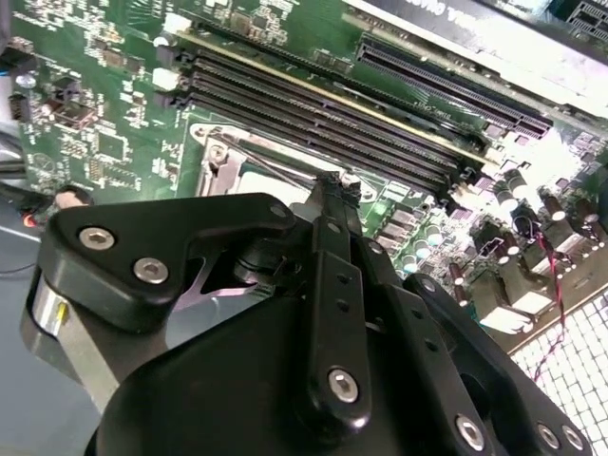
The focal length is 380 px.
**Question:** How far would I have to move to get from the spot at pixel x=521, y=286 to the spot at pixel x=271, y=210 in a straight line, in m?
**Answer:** 0.165 metres

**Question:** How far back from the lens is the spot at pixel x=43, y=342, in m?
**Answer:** 0.080 metres

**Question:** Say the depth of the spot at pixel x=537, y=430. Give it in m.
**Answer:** 0.076 metres

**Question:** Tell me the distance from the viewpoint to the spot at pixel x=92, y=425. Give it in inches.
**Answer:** 7.5 inches

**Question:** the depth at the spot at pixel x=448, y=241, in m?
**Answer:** 0.220 metres

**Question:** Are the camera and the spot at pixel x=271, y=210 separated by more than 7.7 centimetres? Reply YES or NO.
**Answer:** YES

